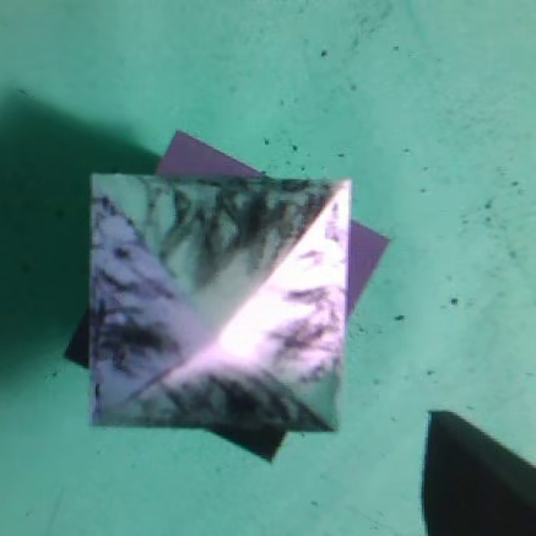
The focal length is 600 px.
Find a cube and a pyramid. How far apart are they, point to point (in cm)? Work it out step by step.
Cube: at (368, 252), depth ≈ 14.7 cm
Pyramid: at (221, 301), depth ≈ 11.8 cm
Offset across the image ≈ 3.8 cm
Depth offset = 14.7 − 11.8 = 2.9 cm
Straight-line distance = √(offset across the image² + depth offset²) = √(3.8² + 2.9²) = 4.8 cm
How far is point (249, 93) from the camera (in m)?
0.21
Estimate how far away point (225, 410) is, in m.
0.12
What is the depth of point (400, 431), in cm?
21.1
